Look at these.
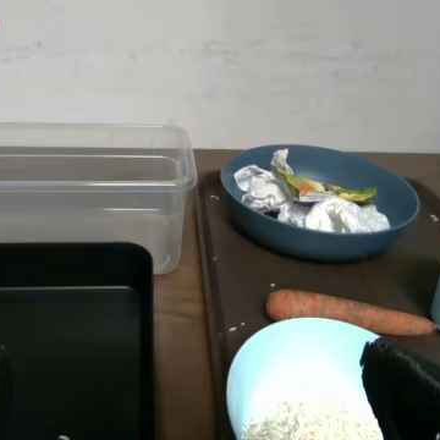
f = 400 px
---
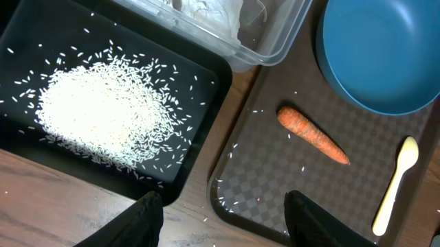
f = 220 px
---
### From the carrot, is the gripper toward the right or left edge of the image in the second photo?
left

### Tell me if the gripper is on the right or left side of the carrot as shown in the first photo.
left

